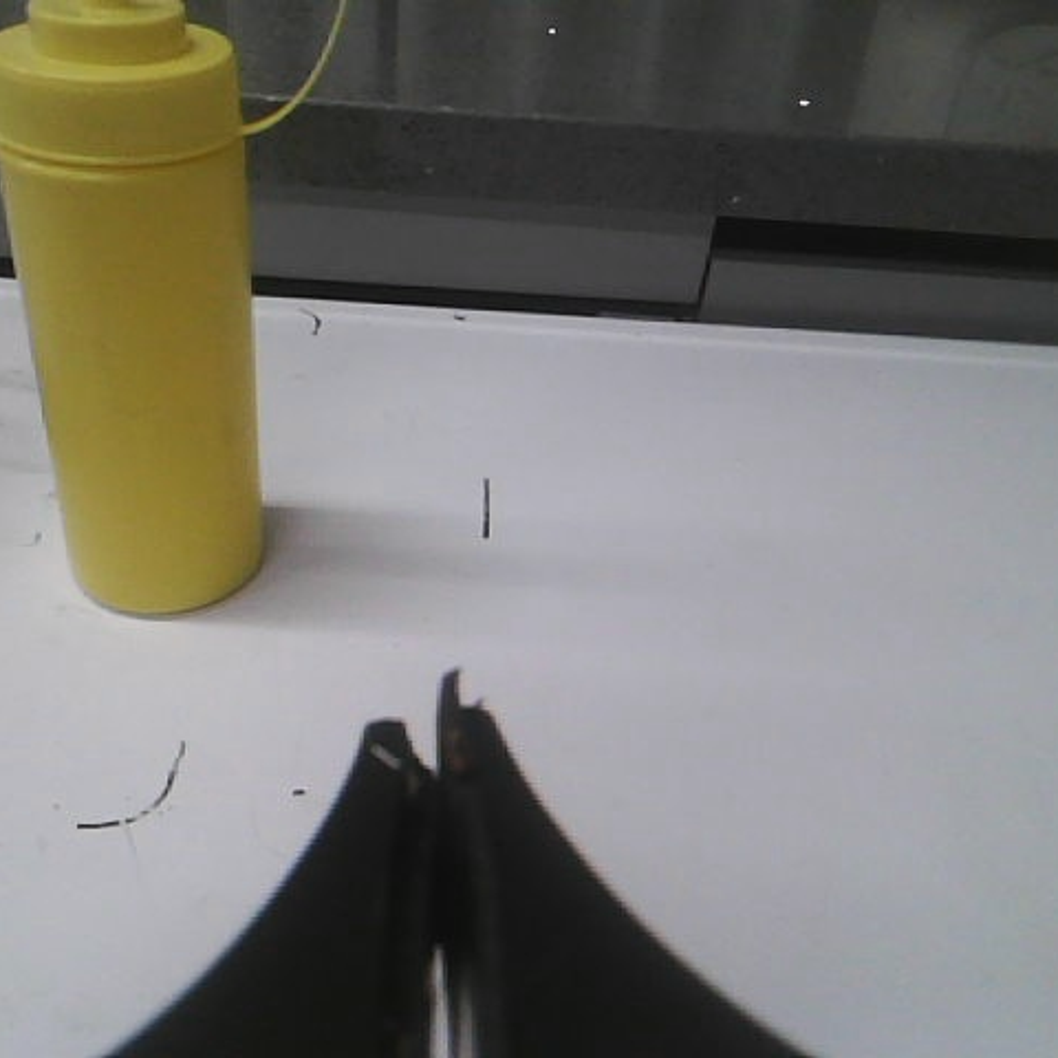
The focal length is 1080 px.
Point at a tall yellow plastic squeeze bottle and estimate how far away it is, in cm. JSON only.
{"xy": [113, 98], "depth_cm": 24.9}
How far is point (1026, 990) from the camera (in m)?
0.252
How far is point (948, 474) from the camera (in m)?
0.430
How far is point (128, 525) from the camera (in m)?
0.319
